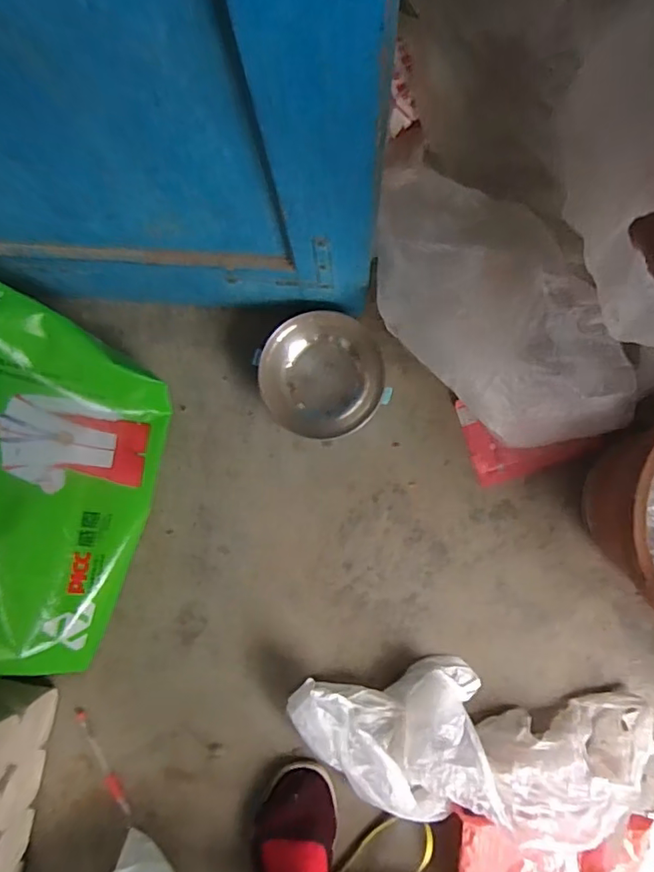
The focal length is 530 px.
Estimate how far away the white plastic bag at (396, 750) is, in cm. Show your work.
Endpoints: (291, 695), (504, 823)
Real size ≈ 28.9 cm
Apparent size = √((504 - 291)² + (823 - 695)²) = 249 px
Distance from the camera = focal length · real size / apparent size = 530 · 28.9 / 249 = 61.5 cm
